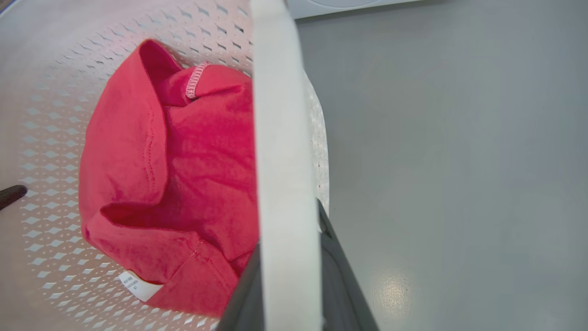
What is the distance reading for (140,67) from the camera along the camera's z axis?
0.142m

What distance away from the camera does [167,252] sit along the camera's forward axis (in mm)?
149

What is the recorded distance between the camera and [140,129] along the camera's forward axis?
0.149 meters

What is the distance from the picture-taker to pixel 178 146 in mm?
157

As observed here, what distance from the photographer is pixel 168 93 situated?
0.481 feet

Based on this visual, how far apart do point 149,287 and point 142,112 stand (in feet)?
0.412

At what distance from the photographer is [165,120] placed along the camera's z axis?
0.493 ft

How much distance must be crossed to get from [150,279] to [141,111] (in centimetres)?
11.7

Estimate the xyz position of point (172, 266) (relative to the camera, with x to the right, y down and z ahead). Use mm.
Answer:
(-84, 68, 153)

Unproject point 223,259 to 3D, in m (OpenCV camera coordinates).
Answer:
(-0.049, 0.063, 0.155)

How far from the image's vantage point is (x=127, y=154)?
155 millimetres

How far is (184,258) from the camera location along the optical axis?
0.495ft

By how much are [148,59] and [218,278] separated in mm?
156

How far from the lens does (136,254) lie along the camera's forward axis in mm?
151

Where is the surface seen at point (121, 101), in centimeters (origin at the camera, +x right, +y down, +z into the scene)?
(-11.7, -4.5, 14.9)

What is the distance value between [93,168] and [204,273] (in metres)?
0.114
